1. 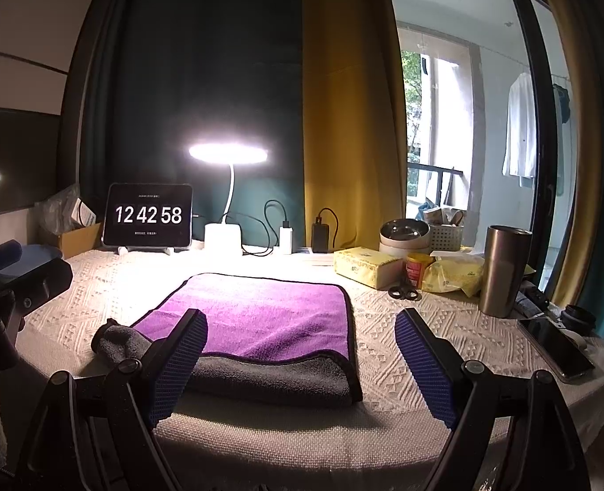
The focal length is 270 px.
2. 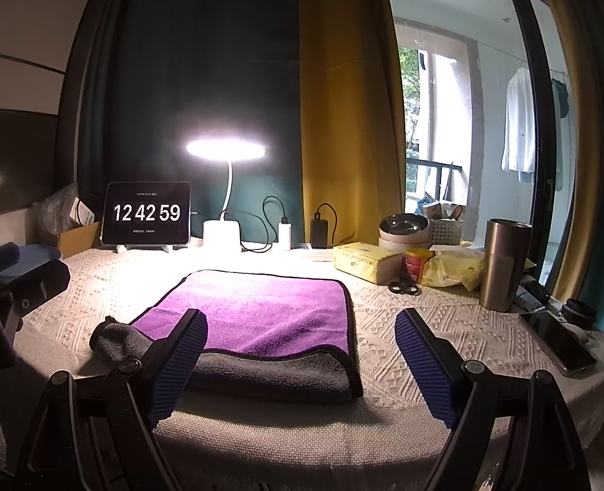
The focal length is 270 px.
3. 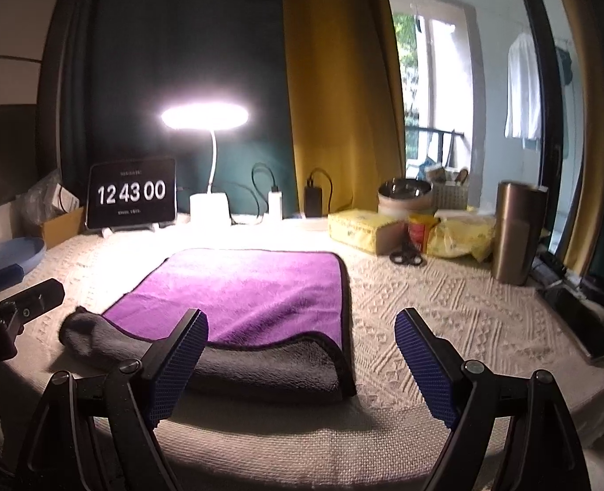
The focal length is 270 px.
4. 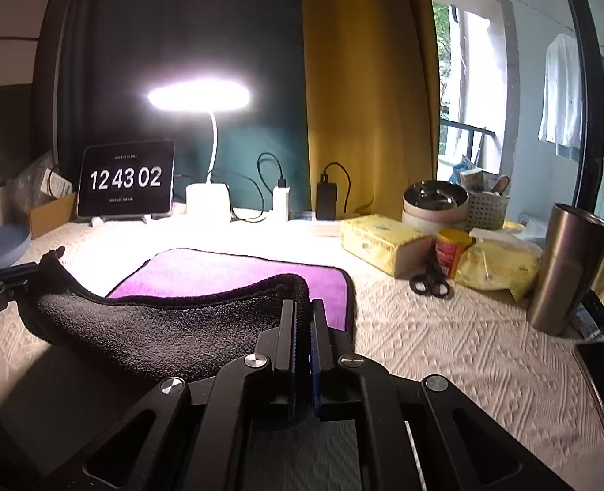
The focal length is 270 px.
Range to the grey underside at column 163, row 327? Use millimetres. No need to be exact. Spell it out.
one hundred thirty-seven millimetres
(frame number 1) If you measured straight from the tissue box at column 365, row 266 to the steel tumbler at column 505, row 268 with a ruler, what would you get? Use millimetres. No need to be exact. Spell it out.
two hundred sixty-nine millimetres
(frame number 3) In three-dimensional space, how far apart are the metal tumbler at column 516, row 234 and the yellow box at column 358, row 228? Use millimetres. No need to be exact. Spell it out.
two hundred seventy-four millimetres
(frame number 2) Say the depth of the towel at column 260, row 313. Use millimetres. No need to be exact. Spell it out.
three hundred eighty-five millimetres
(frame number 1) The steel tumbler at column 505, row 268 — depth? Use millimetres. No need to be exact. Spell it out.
three hundred fifty-four millimetres
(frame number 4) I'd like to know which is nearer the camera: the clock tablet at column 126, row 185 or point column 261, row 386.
point column 261, row 386
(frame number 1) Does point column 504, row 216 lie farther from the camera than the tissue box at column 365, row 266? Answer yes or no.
yes
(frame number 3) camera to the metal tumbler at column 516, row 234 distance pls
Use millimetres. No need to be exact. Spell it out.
three hundred three millimetres
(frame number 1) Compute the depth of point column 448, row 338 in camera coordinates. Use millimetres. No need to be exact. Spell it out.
three hundred thirty-two millimetres
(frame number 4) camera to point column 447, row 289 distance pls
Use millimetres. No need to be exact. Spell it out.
three hundred thirty-four millimetres
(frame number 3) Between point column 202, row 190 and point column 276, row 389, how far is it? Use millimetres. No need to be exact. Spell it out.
five hundred eighty-seven millimetres
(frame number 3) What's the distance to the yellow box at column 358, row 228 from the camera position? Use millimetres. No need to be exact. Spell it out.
four hundred eighty millimetres
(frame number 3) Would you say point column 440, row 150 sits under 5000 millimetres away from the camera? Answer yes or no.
yes
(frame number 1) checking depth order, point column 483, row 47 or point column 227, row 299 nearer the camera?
point column 227, row 299
